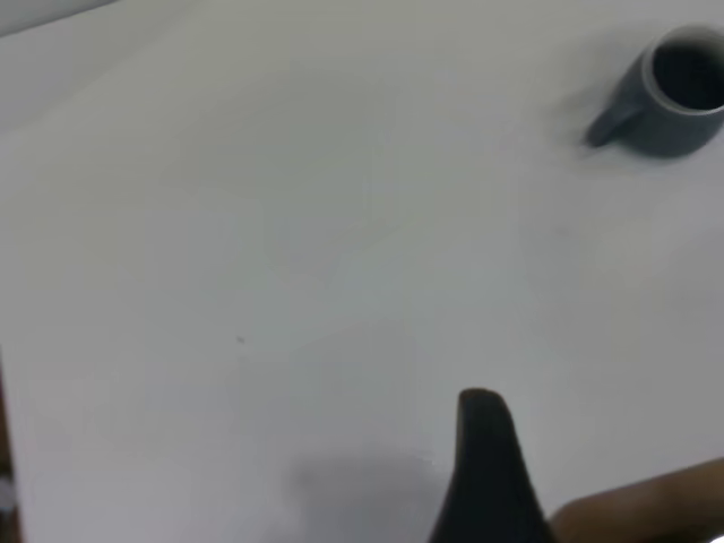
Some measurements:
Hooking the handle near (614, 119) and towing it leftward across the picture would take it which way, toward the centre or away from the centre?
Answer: Toward the centre.
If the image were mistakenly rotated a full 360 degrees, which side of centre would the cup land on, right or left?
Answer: Right.
